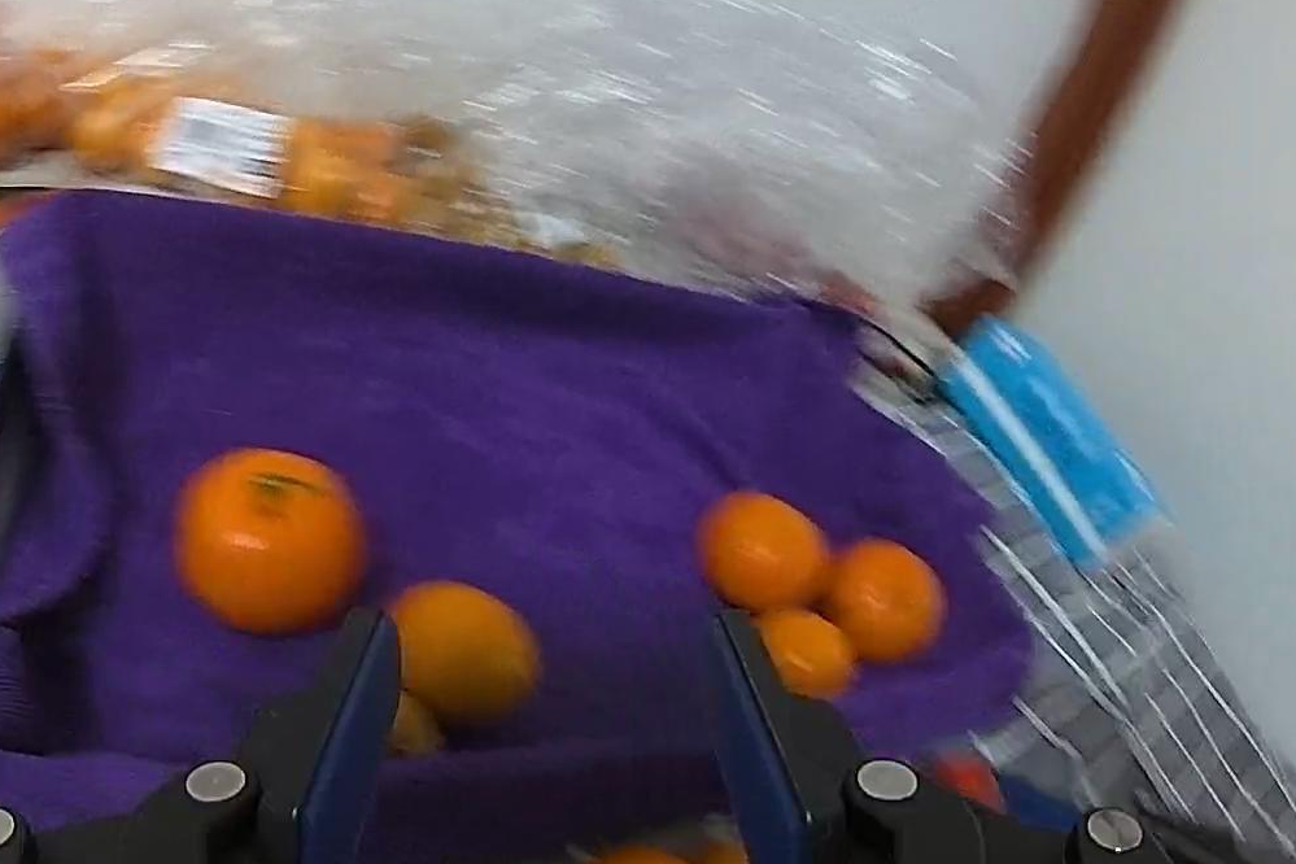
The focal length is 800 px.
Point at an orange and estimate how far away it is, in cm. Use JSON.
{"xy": [271, 546], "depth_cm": 16.1}
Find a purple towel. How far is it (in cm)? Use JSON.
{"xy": [531, 430], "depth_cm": 28.2}
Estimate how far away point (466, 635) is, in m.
0.170
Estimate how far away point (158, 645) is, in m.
0.161
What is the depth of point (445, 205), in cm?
35.7
